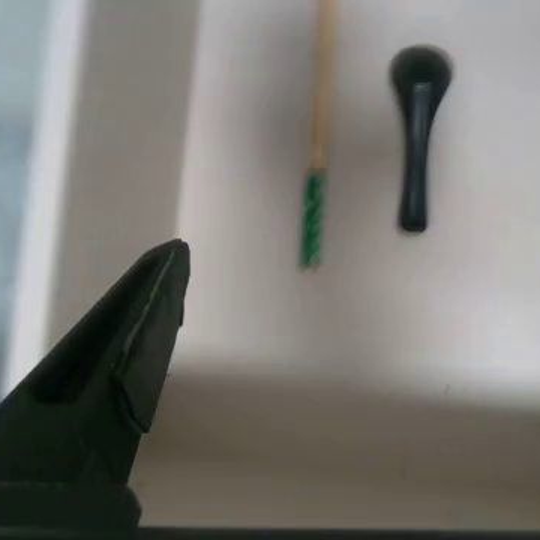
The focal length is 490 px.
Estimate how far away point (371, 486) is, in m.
0.34
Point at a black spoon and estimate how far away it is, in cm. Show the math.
Location: (419, 66)
Edges: (420, 47), (420, 231)
Size in pixels = 231 − 47 = 184 px
Physical size ≈ 13.7 cm
Depth = focal length × physical size ÷ size in pixels = 490 × 13.7 ÷ 184 = 36.5 cm
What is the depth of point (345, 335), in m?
0.38
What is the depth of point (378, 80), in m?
0.37
